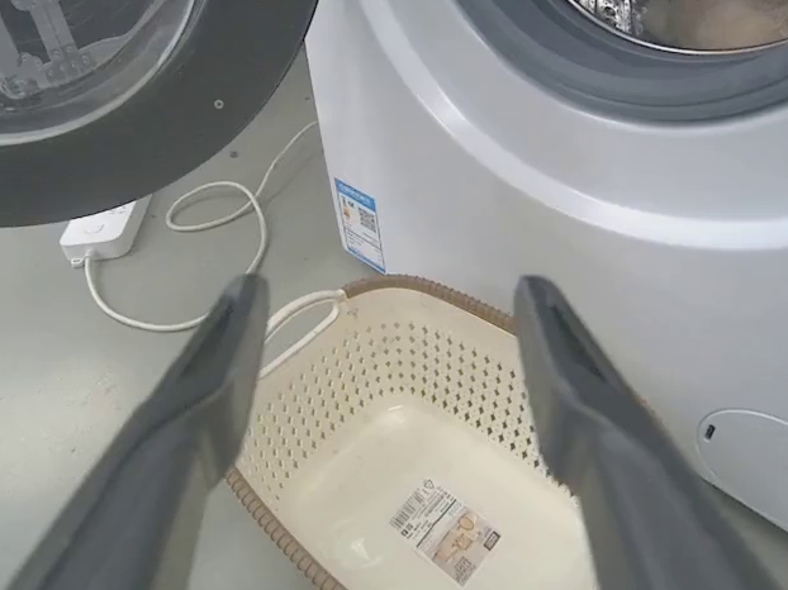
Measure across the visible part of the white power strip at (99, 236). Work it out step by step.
True span ≈ 10.9 cm
Opposite edges: (63, 248), (140, 224)
Apparent span = √((140 − 63)² + (248 − 224)²) = 81 px
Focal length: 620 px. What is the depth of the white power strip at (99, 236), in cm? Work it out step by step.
Distance from the camera = focal length × true span ÷ apparent span = 620 × 10.9 ÷ 81 = 83.4 cm
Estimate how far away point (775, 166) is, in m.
0.352
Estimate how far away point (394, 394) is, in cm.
61.7
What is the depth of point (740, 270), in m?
0.383
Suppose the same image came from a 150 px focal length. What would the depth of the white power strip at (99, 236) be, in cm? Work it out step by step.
Distance from the camera = focal length × true span ÷ apparent span = 150 × 10.9 ÷ 81 = 20.2 cm
